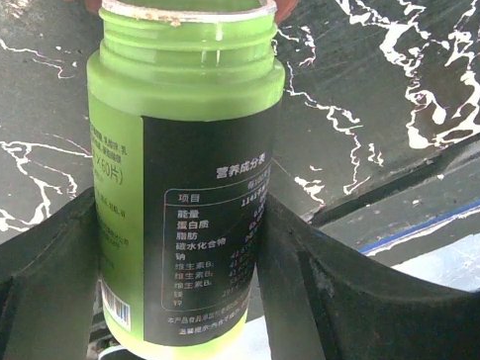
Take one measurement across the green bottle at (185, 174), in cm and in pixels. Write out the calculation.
Real size ≈ 4.4 cm
Opposite edges: (93, 174), (269, 174)
Apparent size = 269 - 93 = 176 px
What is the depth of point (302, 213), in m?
0.282
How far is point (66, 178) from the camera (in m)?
0.217
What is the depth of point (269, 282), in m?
0.115
